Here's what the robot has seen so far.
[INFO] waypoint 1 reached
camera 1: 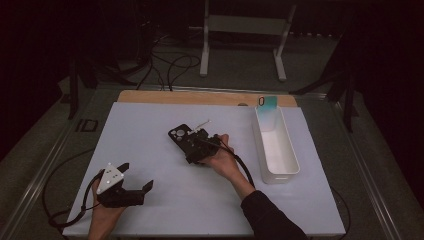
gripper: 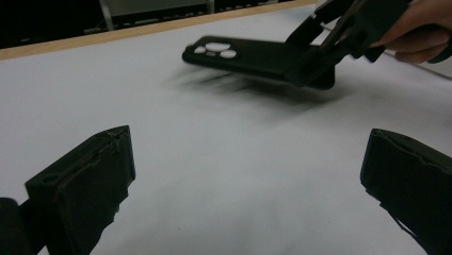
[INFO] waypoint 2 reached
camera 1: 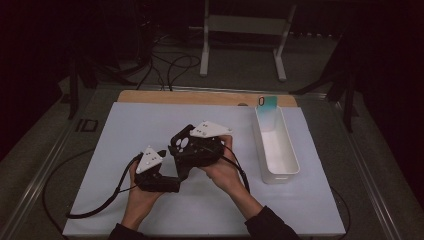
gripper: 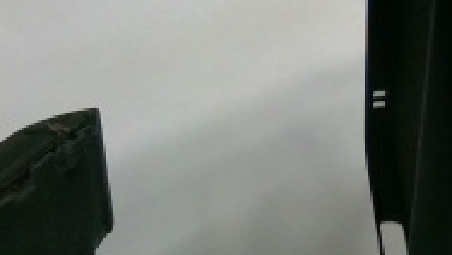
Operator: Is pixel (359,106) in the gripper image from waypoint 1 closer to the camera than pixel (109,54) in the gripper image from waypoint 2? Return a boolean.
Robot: True
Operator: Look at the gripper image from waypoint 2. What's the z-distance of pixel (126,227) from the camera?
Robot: Roughly 23.6 centimetres.
